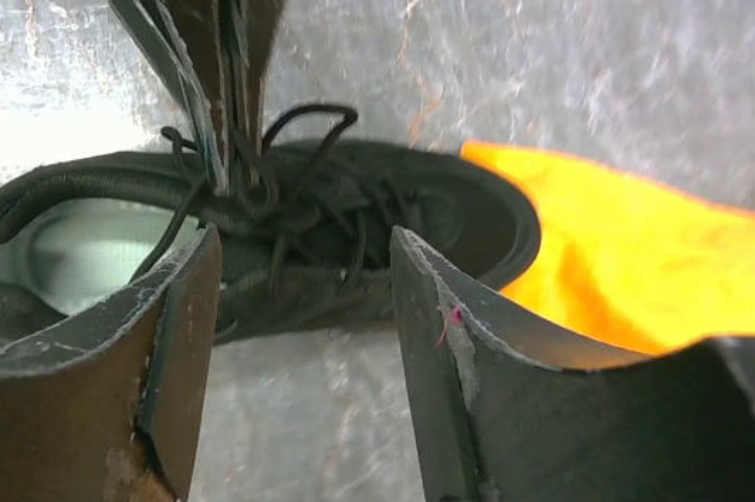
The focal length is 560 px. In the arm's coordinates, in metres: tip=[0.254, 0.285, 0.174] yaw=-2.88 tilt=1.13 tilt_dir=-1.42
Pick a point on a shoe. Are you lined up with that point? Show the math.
Shoe: pixel (54, 241)
Where the gripper would land if lowered straight down: (277, 264)
Gap right in the image ≈ -0.085 m
Gap up in the image ≈ 0.014 m
Image right, in the arm's axes = (cos(yaw), sin(yaw)) = (cos(-2.88), sin(-2.88)) = (-0.966, -0.259)
Image up, in the arm's axes = (-sin(yaw), cos(yaw)) = (0.259, -0.966)
Move = gap right × image right + gap up × image up = -0.085 × (-0.966, -0.259) + 0.014 × (0.259, -0.966) = (0.086, 0.008) m
New position = tip + move = (0.254, 0.285) + (0.086, 0.008) = (0.340, 0.293) m
Distance to move = √(0.086² + 0.008²) = 0.086 m
Lined up (within 0.02 m)? 0.086 ≥ 0.02, so no
